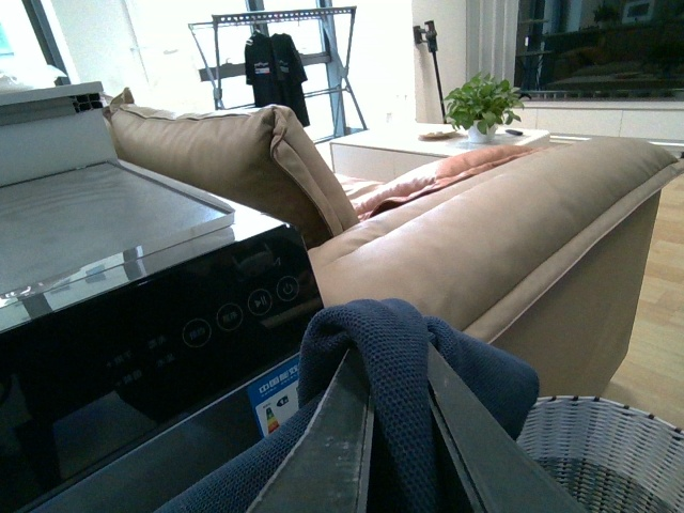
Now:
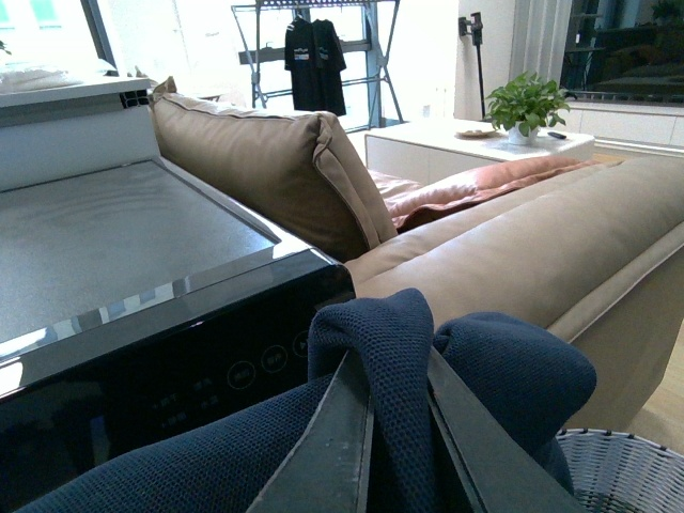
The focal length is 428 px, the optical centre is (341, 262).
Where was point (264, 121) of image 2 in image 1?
[221, 119]
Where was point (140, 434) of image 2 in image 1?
[94, 392]
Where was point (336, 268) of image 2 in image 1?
[288, 228]
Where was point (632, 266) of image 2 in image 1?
[583, 235]
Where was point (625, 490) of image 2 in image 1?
[596, 452]
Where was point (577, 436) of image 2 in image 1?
[547, 404]
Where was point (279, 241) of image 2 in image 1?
[232, 211]
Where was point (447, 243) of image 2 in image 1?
[406, 223]
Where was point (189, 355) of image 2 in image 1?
[141, 311]
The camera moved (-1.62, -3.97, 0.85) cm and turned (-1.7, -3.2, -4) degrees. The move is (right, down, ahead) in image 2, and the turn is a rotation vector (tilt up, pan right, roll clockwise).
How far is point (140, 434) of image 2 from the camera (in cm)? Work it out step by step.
Match in image 1: (94, 392)
Lens distortion: small
Without the rotation = (94, 392) rotated by (1.7, 3.2, 4) degrees = (119, 359)
Parallax in y = 359 − 434 = -75 px
Pixels from centre = 359 − 262 = 97 px
Depth = (focal length × move down − pixels from centre × move ahead) ÷ parallax = (428 × (-3.97) − 97 × 0.85) ÷ (-75) = (-1699.16 − 82.45) ÷ (-75) = -1781.61 ÷ (-75) = 23.8 cm
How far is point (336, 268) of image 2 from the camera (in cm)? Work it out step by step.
Match in image 1: (288, 228)
Lens distortion: small
Without the rotation = (288, 228) rotated by (1.7, 3.2, 4) degrees = (315, 213)
Parallax in y = 213 − 268 = -55 px
Pixels from centre = 213 − 262 = -49 px
Depth = (focal length × move down − pixels from centre × move ahead) ÷ parallax = (428 × (-3.97) − (-49) × 0.85) ÷ (-55) = (-1699.16 − (-41.65)) ÷ (-55) = -1657.51 ÷ (-55) = 30.1 cm
